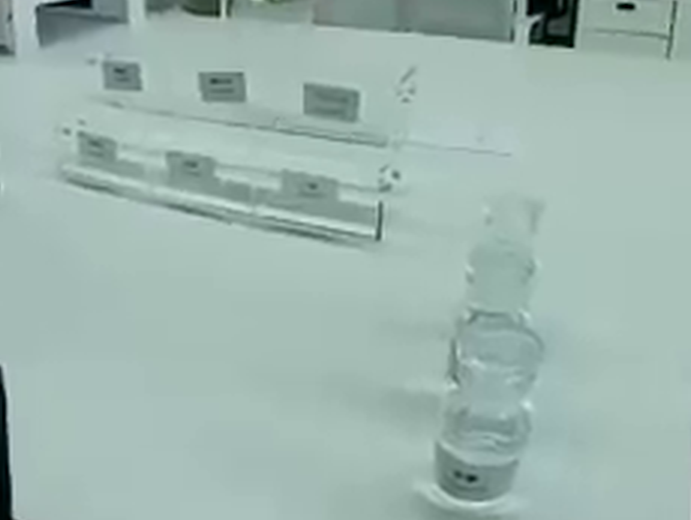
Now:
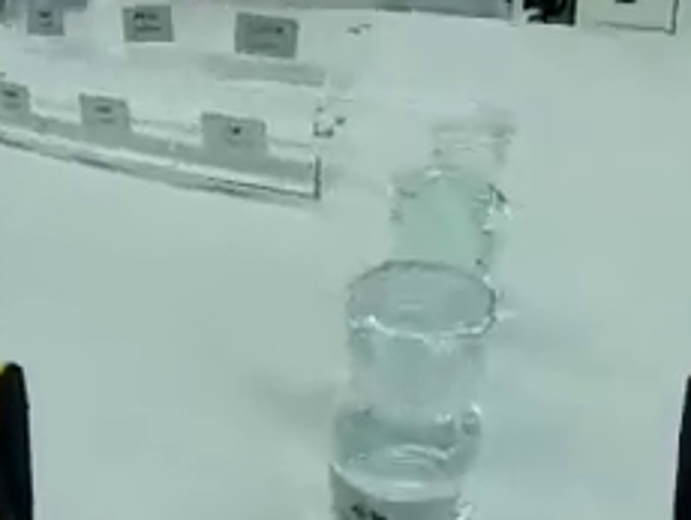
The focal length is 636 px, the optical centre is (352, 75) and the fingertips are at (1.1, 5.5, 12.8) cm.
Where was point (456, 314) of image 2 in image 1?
[523, 358]
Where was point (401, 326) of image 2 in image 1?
[489, 363]
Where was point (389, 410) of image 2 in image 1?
[476, 410]
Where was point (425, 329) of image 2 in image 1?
[503, 365]
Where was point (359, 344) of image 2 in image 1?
[463, 373]
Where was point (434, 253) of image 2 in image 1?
[496, 305]
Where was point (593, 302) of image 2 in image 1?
[604, 325]
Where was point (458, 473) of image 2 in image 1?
[517, 449]
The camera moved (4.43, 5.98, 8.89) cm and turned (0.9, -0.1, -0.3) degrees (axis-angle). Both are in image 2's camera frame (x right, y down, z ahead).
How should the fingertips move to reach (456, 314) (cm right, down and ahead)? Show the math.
In image 1: (523, 358)
Lens distortion: too large to triangulate
Estimated depth ≈ 14.9 cm
Right of the camera ≈ 2.6 cm
Down from the camera ≈ 6.0 cm
From the fingertips = (right, down, depth) - fingertips = (2.6, 6.0, 14.9) - (1.1, 5.5, 12.8) = (1.5, 0.5, 2.1) cm
Would the fingertips close on that exact spot? no
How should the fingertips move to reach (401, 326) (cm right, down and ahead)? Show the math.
In image 1: (489, 363)
Lens distortion: too large to triangulate
Estimated depth ≈ 14.7 cm
Right of the camera ≈ 1.2 cm
Down from the camera ≈ 6.1 cm
From the fingertips = (right, down, depth) - fingertips = (1.2, 6.1, 14.7) - (1.1, 5.5, 12.8) = (0.1, 0.6, 1.9) cm
Would the fingertips close on that exact spot? no
